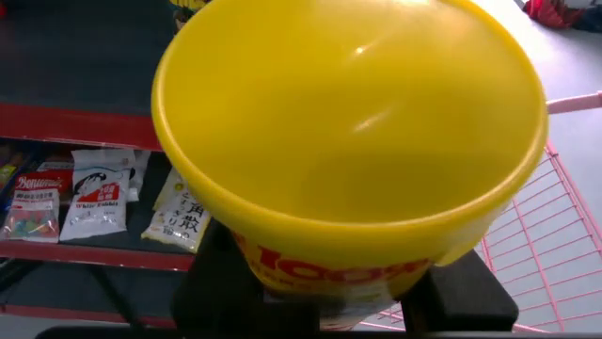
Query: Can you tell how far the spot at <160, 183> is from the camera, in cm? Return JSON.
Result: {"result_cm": 77.3}
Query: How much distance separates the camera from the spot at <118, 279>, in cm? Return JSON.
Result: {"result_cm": 100.8}
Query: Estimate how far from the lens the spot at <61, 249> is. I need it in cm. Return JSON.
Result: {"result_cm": 67.9}
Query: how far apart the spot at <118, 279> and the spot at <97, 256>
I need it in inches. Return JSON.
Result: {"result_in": 15.3}
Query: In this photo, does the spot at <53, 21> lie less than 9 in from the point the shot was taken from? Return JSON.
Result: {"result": false}
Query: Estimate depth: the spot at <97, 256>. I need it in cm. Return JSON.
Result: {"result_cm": 68.7}
